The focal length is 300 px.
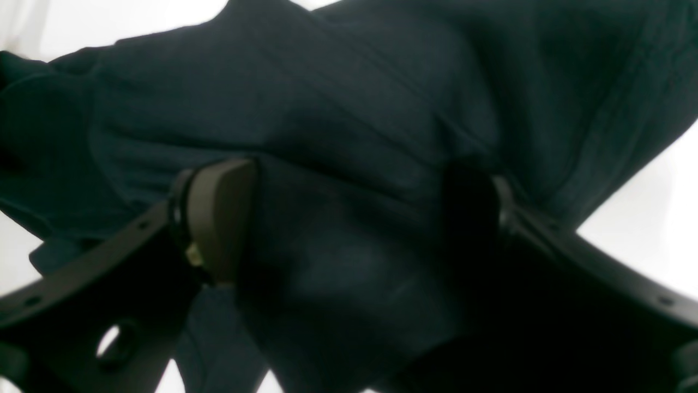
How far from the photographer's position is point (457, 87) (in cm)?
10.3

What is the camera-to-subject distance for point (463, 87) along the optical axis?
10.3 centimetres
